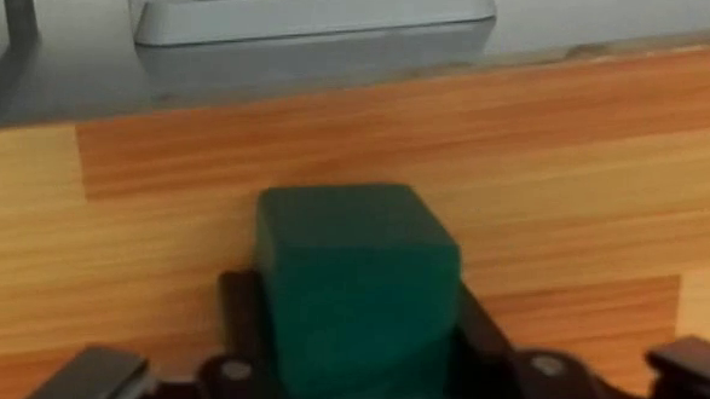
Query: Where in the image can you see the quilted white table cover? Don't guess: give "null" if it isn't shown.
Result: null
Query: Give the pixel coordinates of a green block. Don't guess: give "null" if it isn't shown.
Result: (x=367, y=314)
Query: Need depth of the surface at (x=413, y=229) from the camera. (in centimeters) Roughly is fine. Say it as you would aloud.
Result: Fifteen centimetres
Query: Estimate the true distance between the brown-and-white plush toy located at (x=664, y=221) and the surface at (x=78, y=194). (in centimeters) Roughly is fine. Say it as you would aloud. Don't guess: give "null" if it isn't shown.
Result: null
